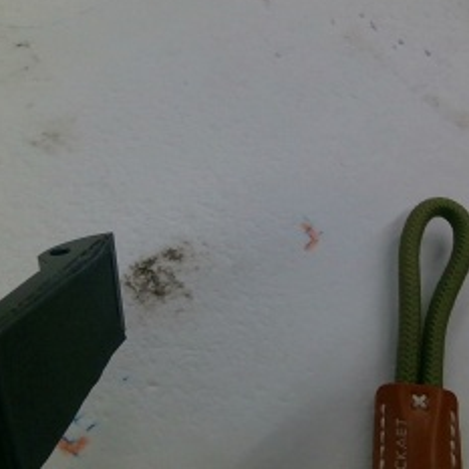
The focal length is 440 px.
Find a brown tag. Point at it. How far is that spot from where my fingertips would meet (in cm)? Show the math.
Where the fingertips would meet: pixel (323, 256), depth ≈ 11.4 cm
Brown tag: pixel (417, 433), depth ≈ 12.1 cm
Ahead = object depth - fingertip depth = 12.1 - 11.4 = 0.7 cm
Right of the fingertips ≈ 2.7 cm
Down from the fingertips ≈ 5.0 cm
Straight-line distance = √(ahead² + right² + down²) = √(0.7² + 2.7² + 5.0²) = 5.7 cm
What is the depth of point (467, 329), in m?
0.153
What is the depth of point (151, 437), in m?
0.127
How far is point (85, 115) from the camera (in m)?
0.177
